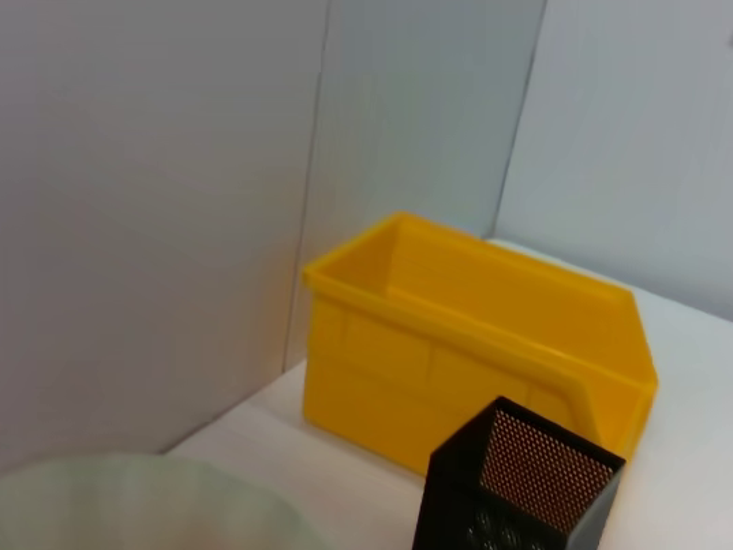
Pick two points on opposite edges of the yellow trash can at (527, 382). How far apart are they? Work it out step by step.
Real size ~ 23.0 cm
Endpoints: (312, 308), (644, 423)
Size in the image = sqrt((644 - 312)**2 + (423 - 308)**2) = 351 px
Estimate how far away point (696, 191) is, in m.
0.850
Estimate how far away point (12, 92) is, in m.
0.344
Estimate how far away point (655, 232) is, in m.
0.881
